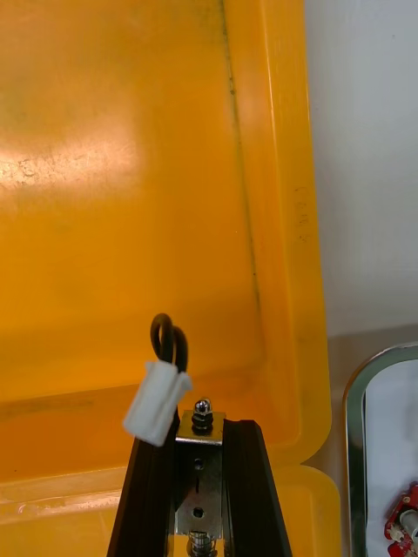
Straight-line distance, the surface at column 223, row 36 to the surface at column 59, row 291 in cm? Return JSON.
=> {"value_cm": 17.6}
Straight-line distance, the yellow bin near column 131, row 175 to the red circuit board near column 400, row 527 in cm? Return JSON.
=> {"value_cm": 32.9}
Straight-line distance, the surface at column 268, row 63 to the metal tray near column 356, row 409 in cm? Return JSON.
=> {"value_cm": 20.1}
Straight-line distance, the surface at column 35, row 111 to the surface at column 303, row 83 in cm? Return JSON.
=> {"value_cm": 14.5}
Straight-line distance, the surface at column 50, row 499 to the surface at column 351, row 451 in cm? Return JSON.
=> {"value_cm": 18.5}
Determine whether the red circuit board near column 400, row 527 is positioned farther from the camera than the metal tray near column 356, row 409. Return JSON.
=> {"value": true}
